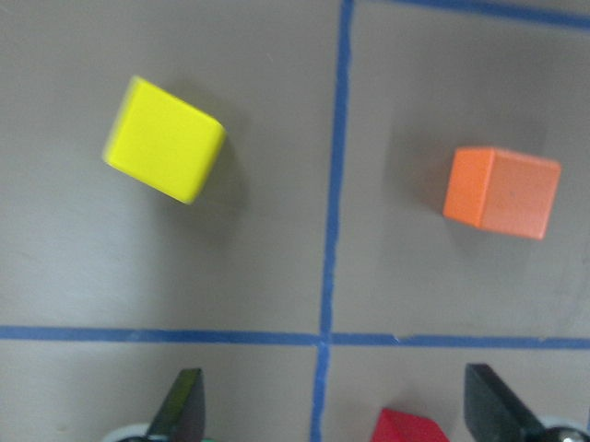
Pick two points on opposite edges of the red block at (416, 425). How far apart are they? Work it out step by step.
Physical size ~ 5.0 cm
Endpoints: (376, 425), (438, 425)
Apparent size = 438 - 376 = 62 px
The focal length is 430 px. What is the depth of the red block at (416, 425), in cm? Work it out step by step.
Depth = focal length * physical size / apparent size = 430 * 5.0 / 62 = 34.7 cm
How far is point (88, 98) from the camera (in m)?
0.28
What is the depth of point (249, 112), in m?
0.29
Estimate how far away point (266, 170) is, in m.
0.30
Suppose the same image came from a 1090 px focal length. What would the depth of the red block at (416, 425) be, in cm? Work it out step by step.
Depth = focal length * physical size / apparent size = 1090 * 5.0 / 62 = 87.9 cm
